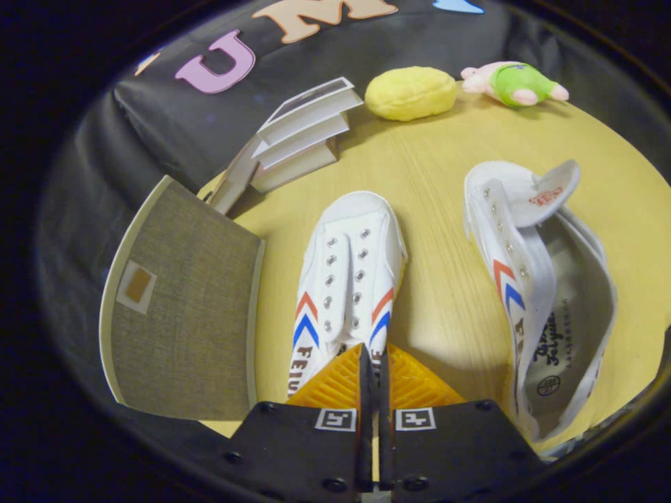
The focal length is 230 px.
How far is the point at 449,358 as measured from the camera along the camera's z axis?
126mm

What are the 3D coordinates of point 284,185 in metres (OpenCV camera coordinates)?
(-0.088, -0.126, 0.366)

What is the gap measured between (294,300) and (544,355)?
0.726 feet

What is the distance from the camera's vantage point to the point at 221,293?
22.2 cm

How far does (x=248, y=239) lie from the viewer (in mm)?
288

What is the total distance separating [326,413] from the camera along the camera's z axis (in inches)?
2.55

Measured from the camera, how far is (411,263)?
181 mm

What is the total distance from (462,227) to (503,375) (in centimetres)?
14.3

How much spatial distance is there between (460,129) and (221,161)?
0.84 m

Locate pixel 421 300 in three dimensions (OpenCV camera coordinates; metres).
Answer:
(0.063, 0.043, 0.160)

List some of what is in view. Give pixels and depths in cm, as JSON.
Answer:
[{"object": "wooden table", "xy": [429, 175], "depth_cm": 22.9}, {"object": "upright shoe", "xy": [349, 279], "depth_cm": 15.6}]

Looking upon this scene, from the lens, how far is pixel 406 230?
0.659ft

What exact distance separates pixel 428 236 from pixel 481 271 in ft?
0.19

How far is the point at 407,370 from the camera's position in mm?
102

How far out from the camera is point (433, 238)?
7.23 inches

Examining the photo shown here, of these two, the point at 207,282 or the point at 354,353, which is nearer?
the point at 354,353

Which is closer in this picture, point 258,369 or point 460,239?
point 460,239
